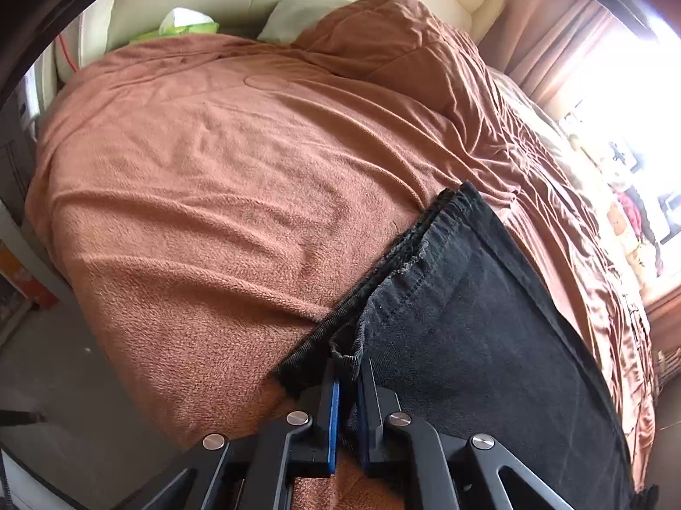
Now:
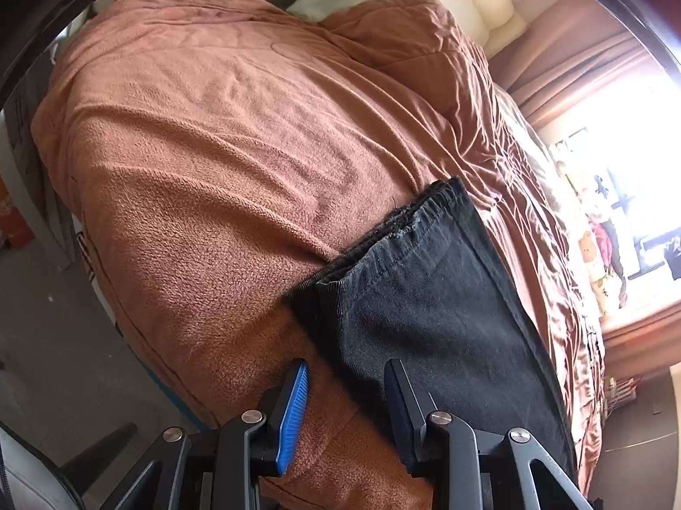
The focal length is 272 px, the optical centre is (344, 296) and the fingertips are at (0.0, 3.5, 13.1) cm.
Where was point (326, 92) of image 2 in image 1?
[307, 118]
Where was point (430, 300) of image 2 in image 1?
[450, 332]
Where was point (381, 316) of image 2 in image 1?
[389, 368]
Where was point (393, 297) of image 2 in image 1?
[404, 342]
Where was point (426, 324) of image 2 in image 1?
[445, 362]
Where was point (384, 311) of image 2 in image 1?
[392, 361]
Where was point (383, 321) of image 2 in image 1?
[391, 373]
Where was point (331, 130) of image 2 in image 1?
[314, 161]
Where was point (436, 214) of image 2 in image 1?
[450, 229]
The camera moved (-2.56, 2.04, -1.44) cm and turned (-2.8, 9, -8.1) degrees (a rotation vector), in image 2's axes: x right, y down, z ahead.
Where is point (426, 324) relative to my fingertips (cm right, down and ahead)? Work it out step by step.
Same point in image 1: (445, 362)
Lens distortion: small
Corrected for the turn = (445, 362) rotated by (2.8, -9, 8.1) degrees = (389, 356)
Disparity in x = 389 - 426 = -37 px
Pixels from centre = 389 - 344 = 45 px
Depth = (focal length * move right - pixels from centre * move ahead) / disparity = (272 * (-2.56) - 45 * (-1.44)) / (-37) = (-696.32 - (-64.8)) / (-37) = -631.52 / (-37) = 17.1 cm
Right of the camera ~ 5.4 cm
Down from the camera ~ 1.8 cm
Offset = (right, down, depth) - fingertips = (5.4, 1.8, 17.1) - (0.0, 3.5, 13.1) = (5.4, -1.7, 4.0) cm
Between the fingers? no
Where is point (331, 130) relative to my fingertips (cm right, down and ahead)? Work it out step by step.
Same point in image 1: (314, 161)
Lens distortion: large, but it has little effect on this depth
Corrected for the turn = (314, 161) rotated by (2.8, -9, 8.1) degrees = (290, 134)
Disparity in x = 290 - 331 = -41 px
Pixels from centre = 290 - 344 = -54 px
Depth = (focal length * move right - pixels from centre * move ahead) / disparity = (272 * (-2.56) - (-54) * (-1.44)) / (-41) = (-696.32 - 77.76) / (-41) = -774.08 / (-41) = 18.9 cm
Right of the camera ~ -1.1 cm
Down from the camera ~ -13.5 cm
Offset = (right, down, depth) - fingertips = (-1.1, -13.5, 18.9) - (0.0, 3.5, 13.1) = (-1.1, -17.0, 5.8) cm
Between the fingers? no
